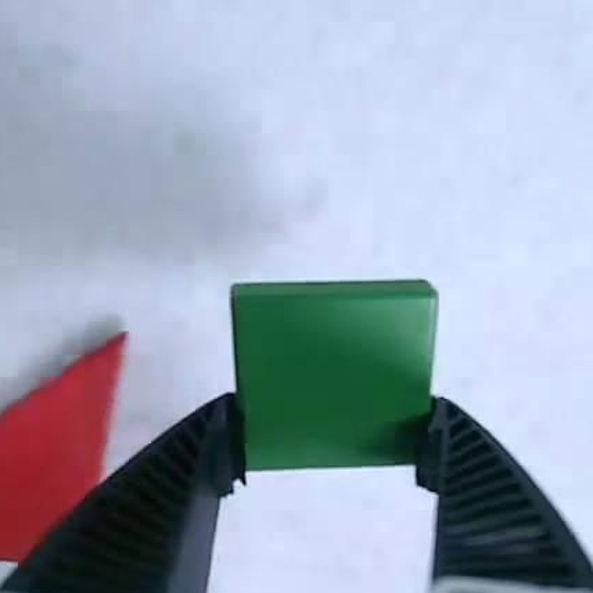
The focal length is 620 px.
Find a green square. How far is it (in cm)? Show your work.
Pixel: (333, 372)
Opposite edges: (237, 376), (429, 374)
Apparent span = sqrt((429 - 237)^2 + (376 - 374)^2) = 192 px
Real span: about 3.7 cm
Distance from the camera = focal length * real span / apparent span = 620 * 3.7 / 192 = 11.9 cm
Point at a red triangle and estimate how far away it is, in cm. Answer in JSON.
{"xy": [9, 444], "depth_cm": 16.1}
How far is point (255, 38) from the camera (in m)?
0.161
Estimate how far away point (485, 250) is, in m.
0.184
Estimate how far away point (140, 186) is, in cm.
16.4
